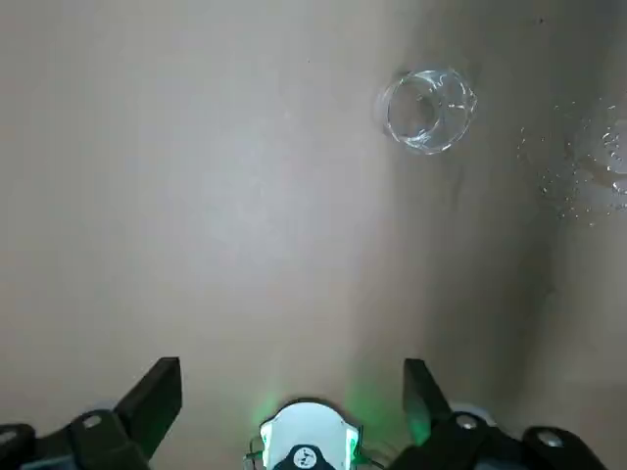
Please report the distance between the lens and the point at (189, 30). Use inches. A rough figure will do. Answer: 20 inches.
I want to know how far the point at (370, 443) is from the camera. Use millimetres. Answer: 740 millimetres.
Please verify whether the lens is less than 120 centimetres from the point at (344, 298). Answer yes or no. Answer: Yes.
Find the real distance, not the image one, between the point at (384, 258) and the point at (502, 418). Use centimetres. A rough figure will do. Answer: 40 centimetres.
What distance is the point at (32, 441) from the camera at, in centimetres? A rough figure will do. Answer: 9 centimetres.
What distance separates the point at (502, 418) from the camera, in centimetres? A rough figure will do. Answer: 70 centimetres.
